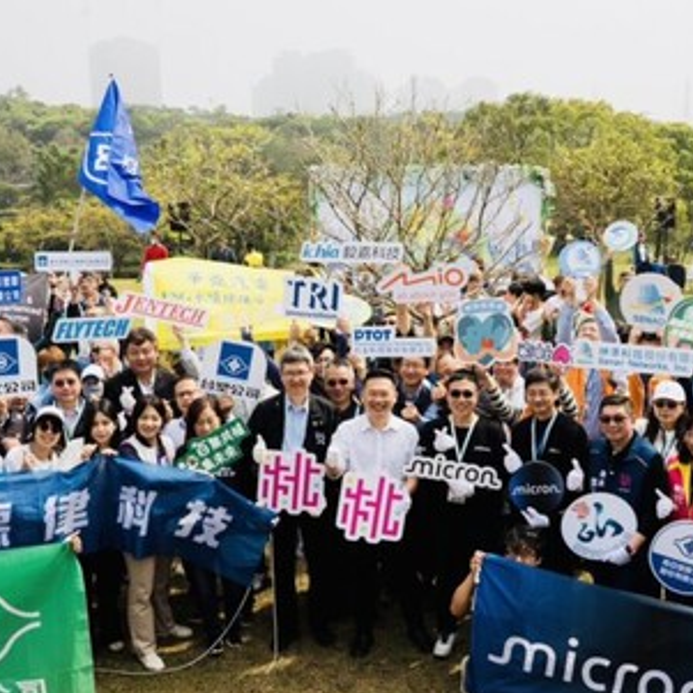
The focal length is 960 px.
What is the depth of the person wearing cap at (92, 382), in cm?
835.5
